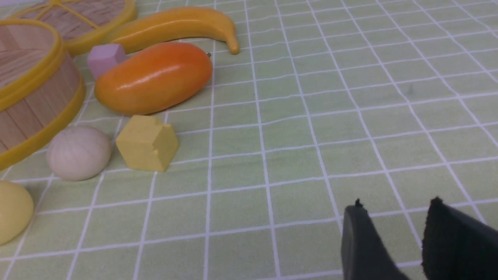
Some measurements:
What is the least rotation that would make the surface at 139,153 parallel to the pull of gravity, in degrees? 2°
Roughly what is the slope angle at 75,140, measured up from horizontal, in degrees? 18°
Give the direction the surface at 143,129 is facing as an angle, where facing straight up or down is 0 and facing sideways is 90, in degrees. 2°
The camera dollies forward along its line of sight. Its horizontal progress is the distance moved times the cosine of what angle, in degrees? 43°
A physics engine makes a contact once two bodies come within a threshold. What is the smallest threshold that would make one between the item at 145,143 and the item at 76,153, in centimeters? 1.5cm
